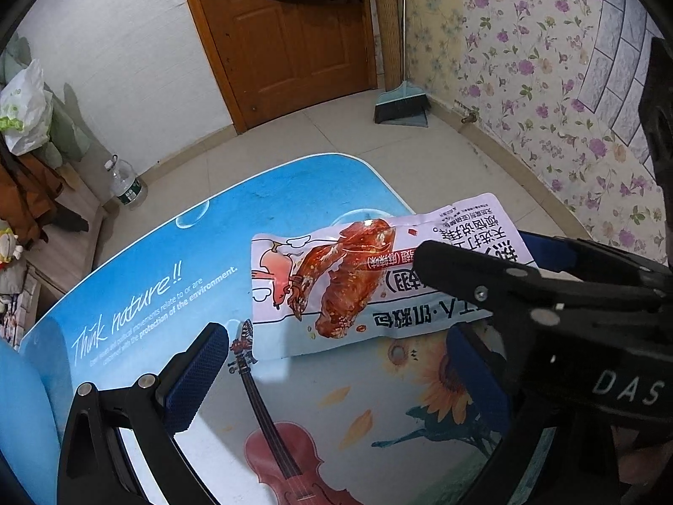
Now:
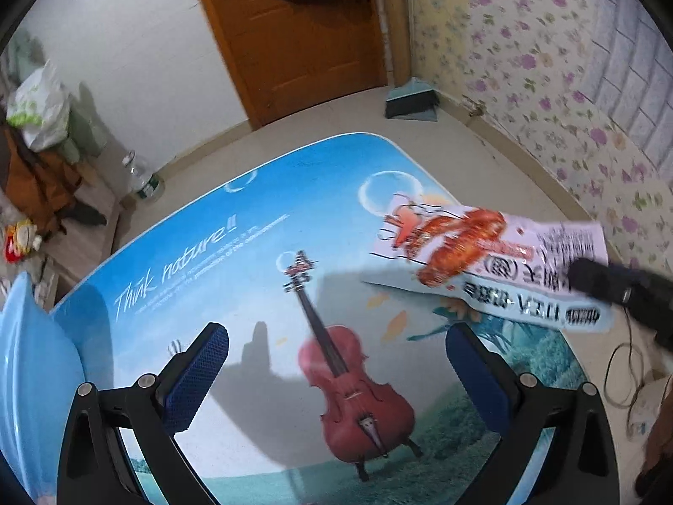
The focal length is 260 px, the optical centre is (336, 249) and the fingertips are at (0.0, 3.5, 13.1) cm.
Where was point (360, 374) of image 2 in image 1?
[314, 478]
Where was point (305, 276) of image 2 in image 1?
[250, 356]
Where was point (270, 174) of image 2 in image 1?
[223, 208]
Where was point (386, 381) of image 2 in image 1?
[343, 487]
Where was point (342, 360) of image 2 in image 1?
[293, 462]
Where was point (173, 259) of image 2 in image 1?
[122, 308]
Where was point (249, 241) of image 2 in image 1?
[193, 298]
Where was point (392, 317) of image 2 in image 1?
[356, 419]
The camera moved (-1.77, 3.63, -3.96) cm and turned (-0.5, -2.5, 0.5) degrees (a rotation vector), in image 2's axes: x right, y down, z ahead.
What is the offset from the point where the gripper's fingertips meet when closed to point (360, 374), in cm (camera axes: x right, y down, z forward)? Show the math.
Same point in image 1: (314, 478)
Lens distortion: too large to triangulate
Depth ~ 12.2 cm
Right of the camera ~ 1.2 cm
Down from the camera ~ 6.5 cm
From the fingertips = (right, down, depth) - fingertips = (1.2, 6.5, 12.2) - (0.0, 3.5, 13.1) = (1.2, 3.0, -0.9) cm
Between the fingers? no
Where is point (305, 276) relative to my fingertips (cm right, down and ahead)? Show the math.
Same point in image 1: (250, 356)
Lens distortion: too large to triangulate
Depth ~ 16.0 cm
Right of the camera = (x - centre x) * depth / focal length = (305 - 336) * 16.0 / 260 = -1.9 cm
Down from the camera = (y - centre y) * depth / focal length = (276 - 249) * 16.0 / 260 = 1.7 cm
From the fingertips = (right, down, depth) - fingertips = (-1.9, 1.7, 16.0) - (0.0, 3.5, 13.1) = (-1.9, -1.8, 2.9) cm
Between the fingers? no
